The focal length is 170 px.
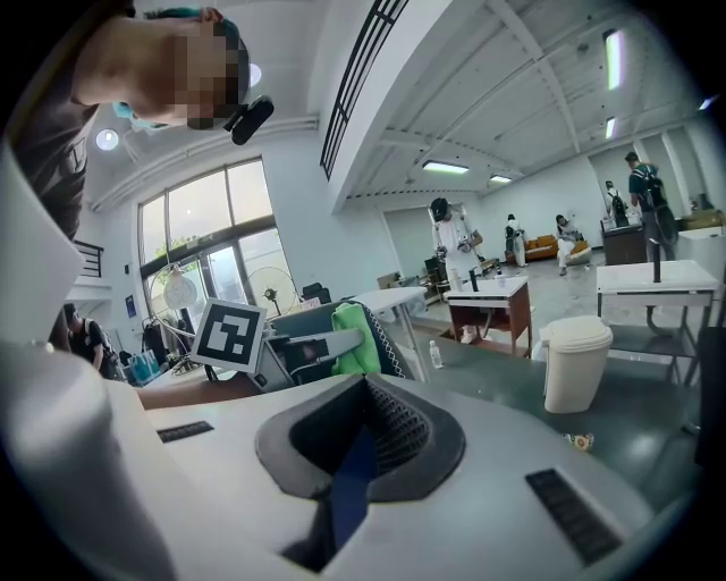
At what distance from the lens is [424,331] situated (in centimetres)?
211.1

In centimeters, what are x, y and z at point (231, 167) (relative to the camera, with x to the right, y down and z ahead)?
(-311.6, -289.1, 292.0)

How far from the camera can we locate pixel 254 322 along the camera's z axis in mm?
147

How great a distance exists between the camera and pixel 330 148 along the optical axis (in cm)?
272.3

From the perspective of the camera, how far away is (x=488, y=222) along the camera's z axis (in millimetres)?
4778

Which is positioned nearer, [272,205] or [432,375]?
[432,375]

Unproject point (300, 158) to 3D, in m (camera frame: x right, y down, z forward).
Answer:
(-1.490, -3.036, 3.246)

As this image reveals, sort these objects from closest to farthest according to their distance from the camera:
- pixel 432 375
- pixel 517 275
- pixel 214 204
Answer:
pixel 432 375
pixel 214 204
pixel 517 275

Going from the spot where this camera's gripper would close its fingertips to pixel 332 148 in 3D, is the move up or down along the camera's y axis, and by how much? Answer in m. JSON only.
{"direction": "up", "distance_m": 2.737}

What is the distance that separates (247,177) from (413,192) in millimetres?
4101

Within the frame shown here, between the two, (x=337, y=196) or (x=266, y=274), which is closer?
(x=337, y=196)

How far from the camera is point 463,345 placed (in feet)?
4.475

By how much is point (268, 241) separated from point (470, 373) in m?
3.888

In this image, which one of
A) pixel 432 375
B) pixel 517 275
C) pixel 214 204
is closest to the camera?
pixel 432 375

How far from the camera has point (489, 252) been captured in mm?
5038

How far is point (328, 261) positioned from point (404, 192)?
105.83 inches

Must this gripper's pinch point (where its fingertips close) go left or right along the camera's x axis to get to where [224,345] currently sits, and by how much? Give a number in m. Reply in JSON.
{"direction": "left", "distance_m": 0.119}

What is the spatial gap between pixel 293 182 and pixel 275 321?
13.010 feet

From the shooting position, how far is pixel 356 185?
307.8 centimetres

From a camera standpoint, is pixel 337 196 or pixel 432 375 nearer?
pixel 432 375

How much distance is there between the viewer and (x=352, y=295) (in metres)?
3.544

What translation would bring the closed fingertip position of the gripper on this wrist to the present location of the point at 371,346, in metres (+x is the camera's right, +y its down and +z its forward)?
(0.016, 0.026, 0.131)

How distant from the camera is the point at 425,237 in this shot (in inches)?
170.09

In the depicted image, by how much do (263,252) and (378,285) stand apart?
8.286 ft

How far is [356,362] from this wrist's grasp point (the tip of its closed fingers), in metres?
0.127

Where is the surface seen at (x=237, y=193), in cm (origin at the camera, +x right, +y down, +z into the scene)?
(-281.2, -214.8, 299.9)

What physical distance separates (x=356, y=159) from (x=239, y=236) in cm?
277.6
